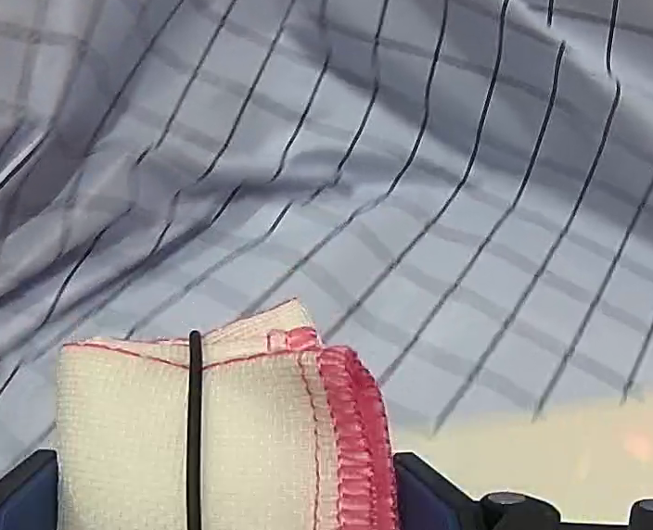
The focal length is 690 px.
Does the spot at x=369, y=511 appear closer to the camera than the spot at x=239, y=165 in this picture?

yes

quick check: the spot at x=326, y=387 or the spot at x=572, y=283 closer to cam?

the spot at x=326, y=387

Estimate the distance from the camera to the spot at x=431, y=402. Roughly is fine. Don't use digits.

thirty-one centimetres

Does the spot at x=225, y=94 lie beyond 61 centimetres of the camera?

no

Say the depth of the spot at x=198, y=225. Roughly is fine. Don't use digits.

thirty-six centimetres

